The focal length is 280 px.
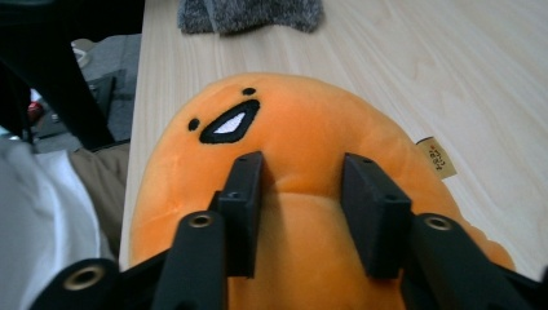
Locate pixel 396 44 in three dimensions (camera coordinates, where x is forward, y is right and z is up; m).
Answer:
(0.252, 0.110, 0.100)

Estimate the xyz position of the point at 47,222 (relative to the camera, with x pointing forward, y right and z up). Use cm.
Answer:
(26.4, -21.5, -6.4)

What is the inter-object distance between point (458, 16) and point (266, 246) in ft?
0.97

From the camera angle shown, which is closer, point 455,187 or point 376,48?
point 455,187

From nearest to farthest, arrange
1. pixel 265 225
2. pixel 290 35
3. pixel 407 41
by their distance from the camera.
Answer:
pixel 265 225
pixel 407 41
pixel 290 35

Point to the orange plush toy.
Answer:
[291,149]

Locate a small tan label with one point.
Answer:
[436,156]

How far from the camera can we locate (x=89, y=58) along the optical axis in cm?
147.8

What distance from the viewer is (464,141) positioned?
0.19m

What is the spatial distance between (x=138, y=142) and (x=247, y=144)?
15.6 cm

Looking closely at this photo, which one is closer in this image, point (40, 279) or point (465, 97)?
point (465, 97)

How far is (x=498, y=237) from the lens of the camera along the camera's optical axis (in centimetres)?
15.4

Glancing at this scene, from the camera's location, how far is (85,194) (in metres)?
0.29

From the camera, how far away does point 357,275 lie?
3.11 inches

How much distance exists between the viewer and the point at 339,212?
0.10 m

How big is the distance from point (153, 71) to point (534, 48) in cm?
33.3

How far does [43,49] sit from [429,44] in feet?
1.45

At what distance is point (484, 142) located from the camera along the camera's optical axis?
187mm

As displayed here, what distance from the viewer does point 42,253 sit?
248 mm
